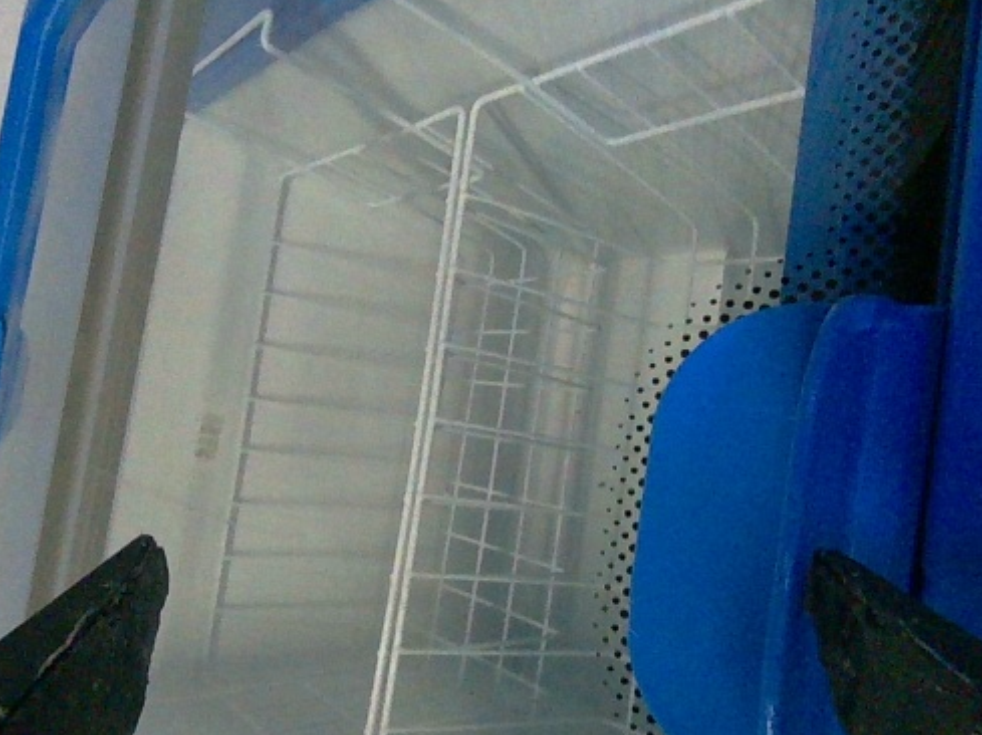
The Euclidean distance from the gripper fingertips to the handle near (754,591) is 1.6 inches.
